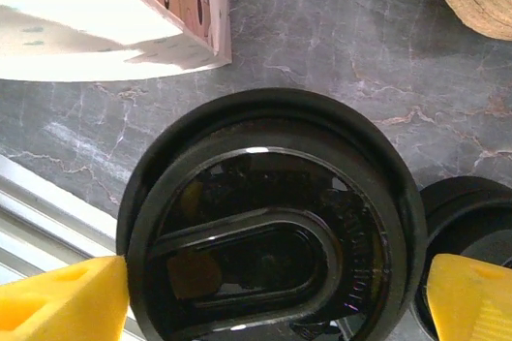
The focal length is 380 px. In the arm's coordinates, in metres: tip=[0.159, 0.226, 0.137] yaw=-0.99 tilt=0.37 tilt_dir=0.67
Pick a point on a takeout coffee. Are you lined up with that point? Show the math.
Takeout coffee: pixel (268, 232)
Where the gripper would land: (278, 265)
Error right in the picture ≈ -0.003 m
Error up in the picture ≈ 0.009 m
Picture right, in the arm's axes = (cos(yaw), sin(yaw)) = (cos(-0.99), sin(-0.99)) = (0.549, -0.836)
Picture up, in the arm's axes = (-sin(yaw), cos(yaw)) = (0.836, 0.549)
Move = error right * picture right + error up * picture up = -0.003 * (0.549, -0.836) + 0.009 * (0.836, 0.549) = (0.006, 0.007) m
New position = tip + move = (0.159, 0.226) + (0.006, 0.007) = (0.165, 0.233) m
Distance to move = sqrt(0.006^2 + 0.007^2) = 0.009 m
Lined up (within 0.02 m)? 0.009 < 0.02, so yes
